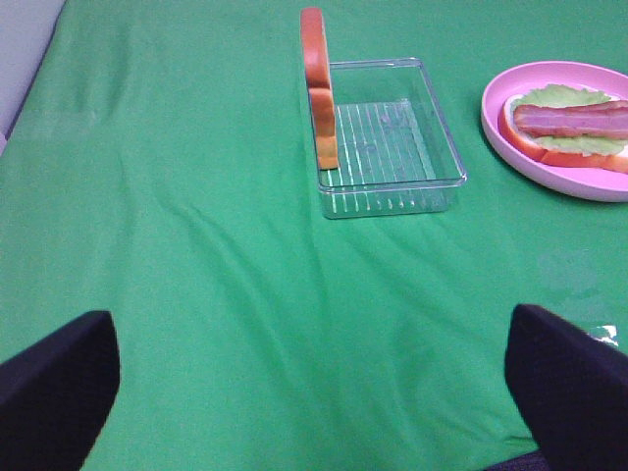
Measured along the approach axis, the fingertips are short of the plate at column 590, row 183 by 31.8 cm.
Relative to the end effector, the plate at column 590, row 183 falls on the right.
